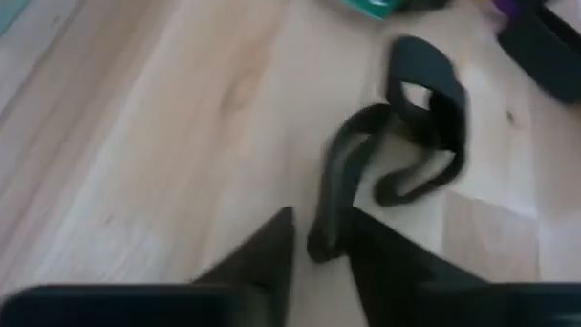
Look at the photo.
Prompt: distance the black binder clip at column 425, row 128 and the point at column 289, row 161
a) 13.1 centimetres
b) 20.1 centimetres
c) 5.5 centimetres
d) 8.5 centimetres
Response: c

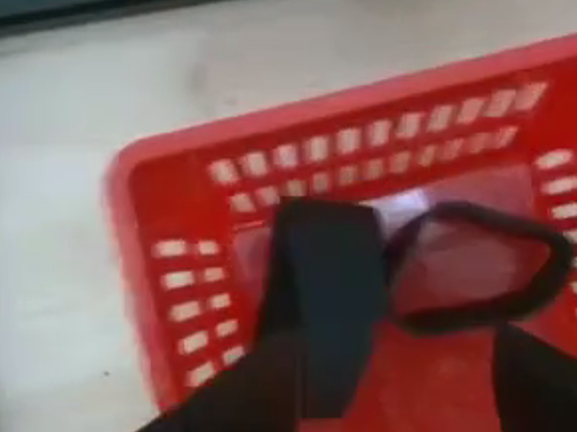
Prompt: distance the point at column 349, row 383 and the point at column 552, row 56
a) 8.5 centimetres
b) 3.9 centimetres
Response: a

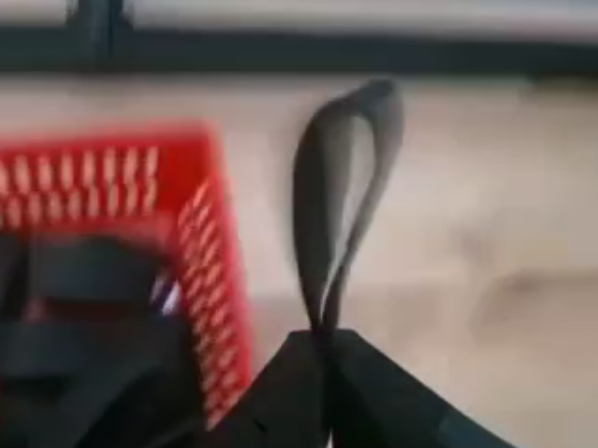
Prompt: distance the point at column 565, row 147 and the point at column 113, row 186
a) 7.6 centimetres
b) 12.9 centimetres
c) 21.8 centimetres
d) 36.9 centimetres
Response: c

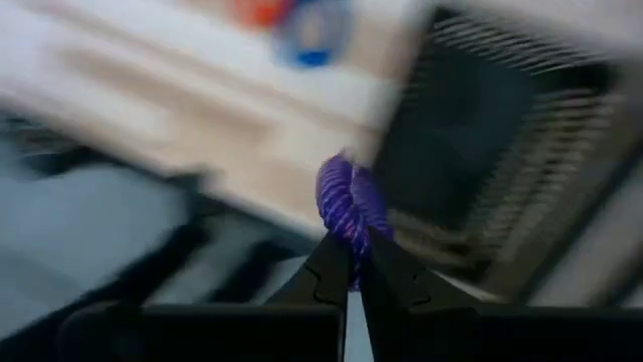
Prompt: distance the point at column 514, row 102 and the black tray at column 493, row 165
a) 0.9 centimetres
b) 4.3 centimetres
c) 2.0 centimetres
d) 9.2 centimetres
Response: b

